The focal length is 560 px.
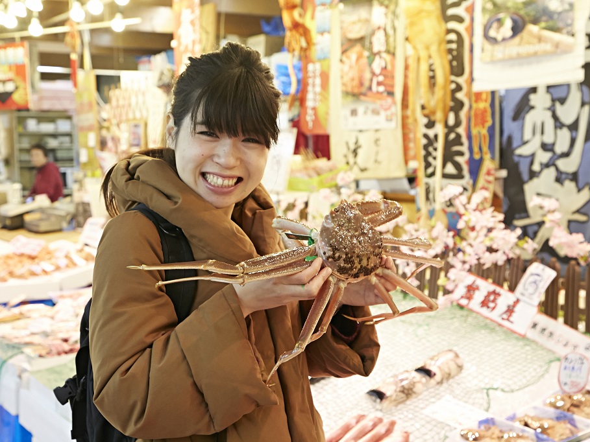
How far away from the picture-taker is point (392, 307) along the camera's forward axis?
1157 mm

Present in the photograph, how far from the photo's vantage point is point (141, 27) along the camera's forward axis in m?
5.86

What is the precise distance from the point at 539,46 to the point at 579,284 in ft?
3.95

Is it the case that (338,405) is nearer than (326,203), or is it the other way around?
(338,405)

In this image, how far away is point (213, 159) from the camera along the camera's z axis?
104 centimetres

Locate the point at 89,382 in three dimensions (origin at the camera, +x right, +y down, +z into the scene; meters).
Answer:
(-0.39, 0.31, 1.07)

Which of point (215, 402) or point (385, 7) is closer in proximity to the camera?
point (215, 402)

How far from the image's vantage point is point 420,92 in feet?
10.9

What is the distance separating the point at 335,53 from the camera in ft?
12.4

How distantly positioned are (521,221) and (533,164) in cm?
31

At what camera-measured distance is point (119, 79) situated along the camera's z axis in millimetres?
6413

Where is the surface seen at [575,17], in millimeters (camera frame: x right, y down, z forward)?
(1330, -968, 2642)

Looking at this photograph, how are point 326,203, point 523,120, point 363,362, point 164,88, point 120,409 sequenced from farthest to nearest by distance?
point 164,88, point 326,203, point 523,120, point 363,362, point 120,409

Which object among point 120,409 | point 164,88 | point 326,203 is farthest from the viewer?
point 164,88

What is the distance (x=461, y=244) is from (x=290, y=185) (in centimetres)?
152

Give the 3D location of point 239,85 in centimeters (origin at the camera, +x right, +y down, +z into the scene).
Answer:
(-10, -25, 102)

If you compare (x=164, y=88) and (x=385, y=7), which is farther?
(x=164, y=88)

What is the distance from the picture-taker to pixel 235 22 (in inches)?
191

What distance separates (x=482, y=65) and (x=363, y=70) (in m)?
0.83

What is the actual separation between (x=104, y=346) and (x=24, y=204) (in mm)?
5168

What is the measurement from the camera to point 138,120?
5.68 m

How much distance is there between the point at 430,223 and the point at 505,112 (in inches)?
29.8

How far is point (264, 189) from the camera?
128cm
